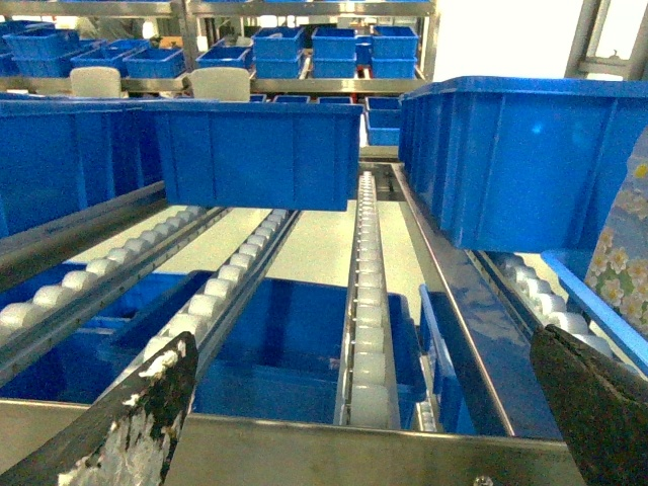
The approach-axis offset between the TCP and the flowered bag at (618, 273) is 0.183 m.
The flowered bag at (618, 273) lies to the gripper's right.
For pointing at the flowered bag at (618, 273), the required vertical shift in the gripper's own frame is down.
